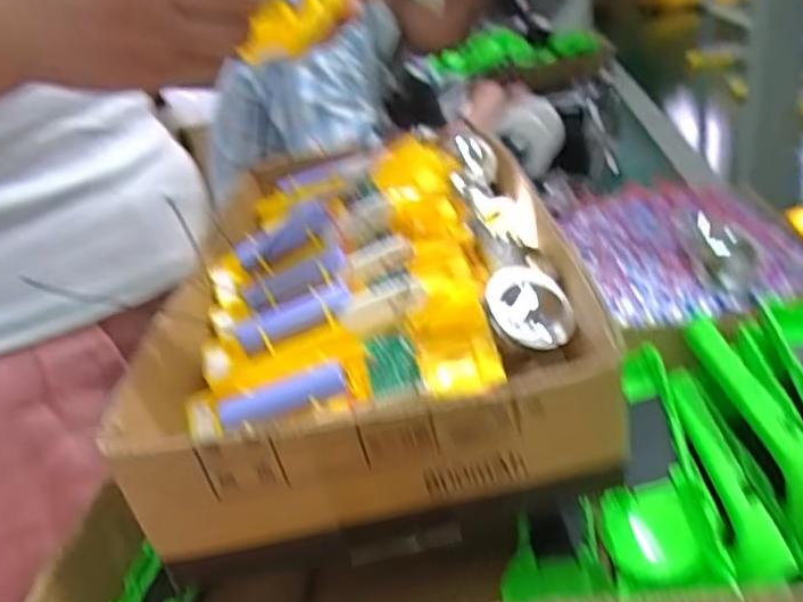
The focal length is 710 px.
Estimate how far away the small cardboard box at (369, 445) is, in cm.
41.4
